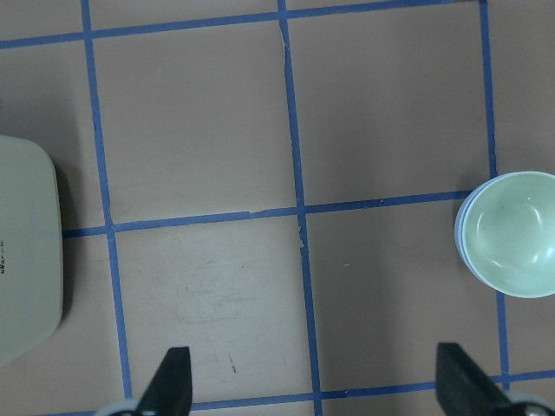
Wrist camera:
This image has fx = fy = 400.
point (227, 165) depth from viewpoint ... 496 mm.
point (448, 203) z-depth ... 498 mm.
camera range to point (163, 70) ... 489 mm.
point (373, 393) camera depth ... 512 mm.
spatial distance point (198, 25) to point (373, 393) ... 508 mm.
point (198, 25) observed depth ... 486 mm.
